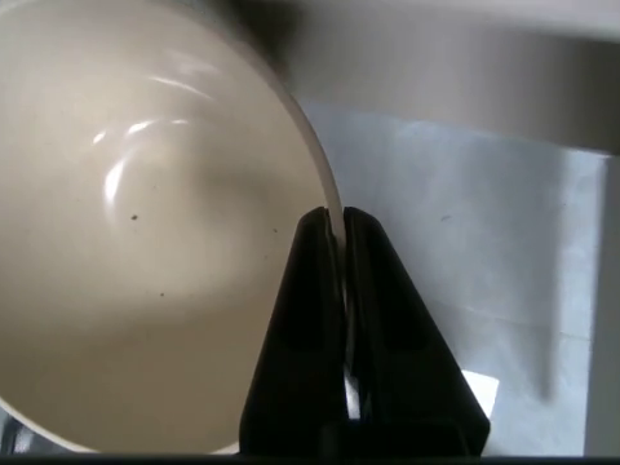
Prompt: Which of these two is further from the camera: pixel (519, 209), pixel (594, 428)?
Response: Pixel (519, 209) is farther.

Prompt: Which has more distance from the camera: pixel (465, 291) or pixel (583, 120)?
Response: That's pixel (465, 291).

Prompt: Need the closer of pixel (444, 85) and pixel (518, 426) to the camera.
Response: That would be pixel (444, 85).

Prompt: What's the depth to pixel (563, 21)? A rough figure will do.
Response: Looks like 231 millimeters.

